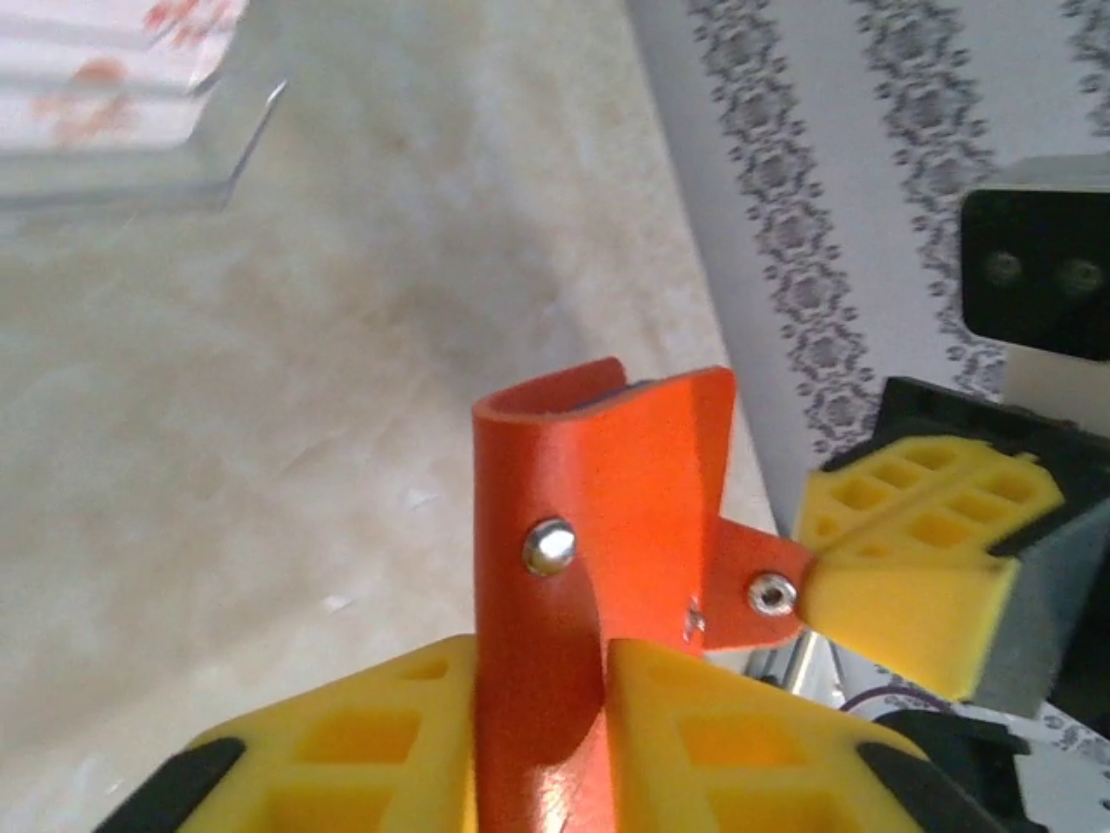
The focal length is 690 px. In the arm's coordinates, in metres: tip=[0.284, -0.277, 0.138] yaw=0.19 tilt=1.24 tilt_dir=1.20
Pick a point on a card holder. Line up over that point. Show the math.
Card holder: at (599, 505)
Where the gripper would land: (99, 704)
Error right in the image ≈ -0.010 m, ignoring height (the point only appears right of the landing spot because of the viewpoint)
Error up in the image ≈ 0.018 m
Image right, in the arm's axes = (cos(yaw), sin(yaw)) = (cos(0.19), sin(0.19)) = (0.982, 0.189)
Image up, in the arm's axes = (-sin(yaw), cos(yaw)) = (-0.189, 0.982)
Move = error right × image right + error up × image up = -0.010 × (0.982, 0.189) + 0.018 × (-0.189, 0.982) = (-0.013, 0.016) m
Target = tip + move = (0.284, -0.277) + (-0.013, 0.016) = (0.271, -0.261) m
Distance to move = √((-0.013)² + 0.016²) = 0.021 m
Already lined up (within 0.02 m)? 0.021 ≥ 0.02, so no
